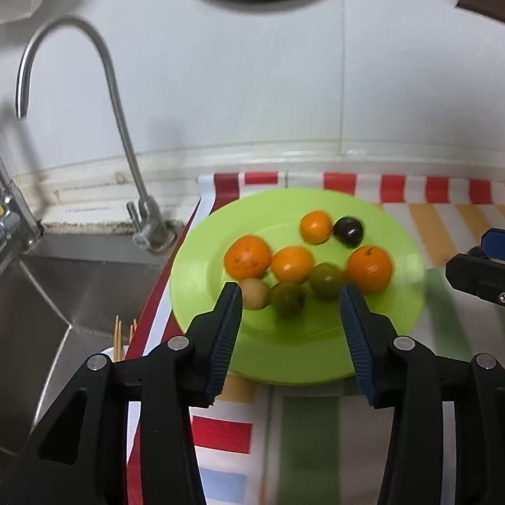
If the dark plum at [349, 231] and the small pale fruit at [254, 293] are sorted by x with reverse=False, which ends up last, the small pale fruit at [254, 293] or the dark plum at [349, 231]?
The dark plum.
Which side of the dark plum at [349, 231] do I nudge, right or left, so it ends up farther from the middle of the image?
Left.
